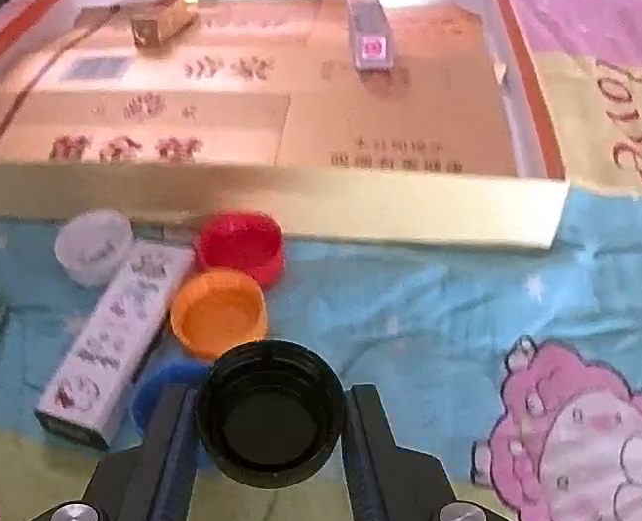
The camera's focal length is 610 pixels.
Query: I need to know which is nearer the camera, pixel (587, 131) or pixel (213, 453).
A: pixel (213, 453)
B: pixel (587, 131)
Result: A
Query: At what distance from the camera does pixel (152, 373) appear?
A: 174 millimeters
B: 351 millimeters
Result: A
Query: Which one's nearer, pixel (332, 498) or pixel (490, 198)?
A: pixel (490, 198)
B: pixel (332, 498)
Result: B
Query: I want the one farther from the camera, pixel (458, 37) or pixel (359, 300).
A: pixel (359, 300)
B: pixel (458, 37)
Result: B
